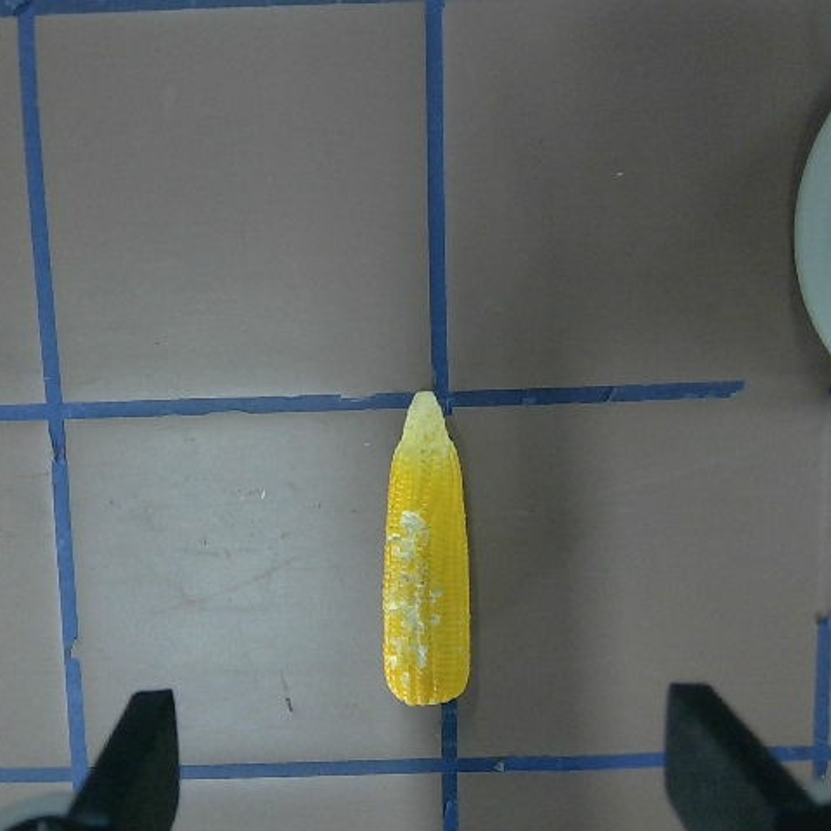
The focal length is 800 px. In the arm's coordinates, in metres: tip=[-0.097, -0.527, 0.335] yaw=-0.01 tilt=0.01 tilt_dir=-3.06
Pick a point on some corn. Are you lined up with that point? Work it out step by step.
Corn: pixel (426, 598)
Spot straight below the gripper: (378, 453)
Error right in the image: about 0.028 m
Error up in the image: about -0.083 m
Image right, in the arm's axes = (cos(yaw), sin(yaw)) = (cos(-0.01), sin(-0.01)) = (1.000, -0.010)
Image up, in the arm's axes = (-sin(yaw), cos(yaw)) = (0.010, 1.000)
Move = error right * image right + error up * image up = 0.028 * (1.000, -0.010) + (-0.083) * (0.010, 1.000) = (0.027, -0.083) m
Goal = tip + move = (-0.097, -0.527) + (0.027, -0.083) = (-0.070, -0.610) m
Distance to move = sqrt(0.027^2 + (-0.083)^2) = 0.087 m
Lined up (within 0.02 m)? 0.087 >= 0.02, so no
